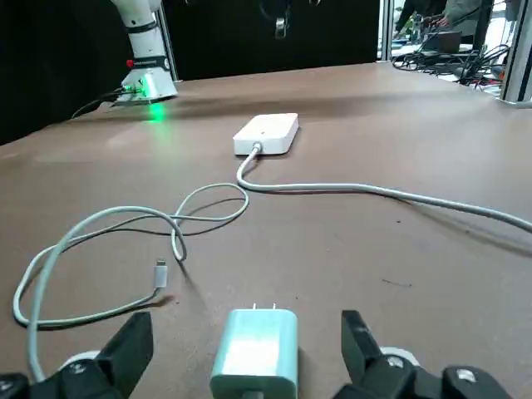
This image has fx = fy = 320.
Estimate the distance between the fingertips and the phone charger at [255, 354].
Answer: about 0.9 inches
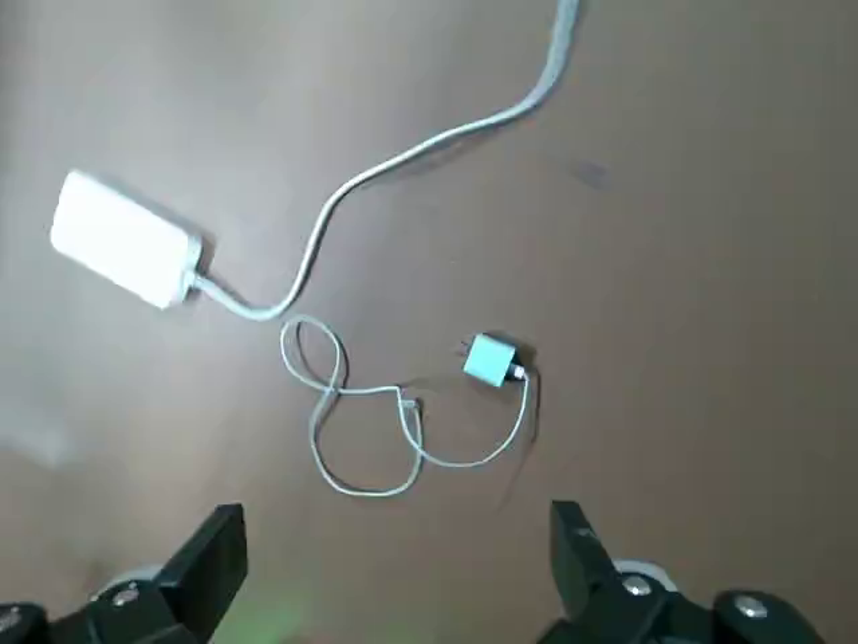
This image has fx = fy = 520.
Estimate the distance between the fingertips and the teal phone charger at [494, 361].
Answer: about 14.8 inches
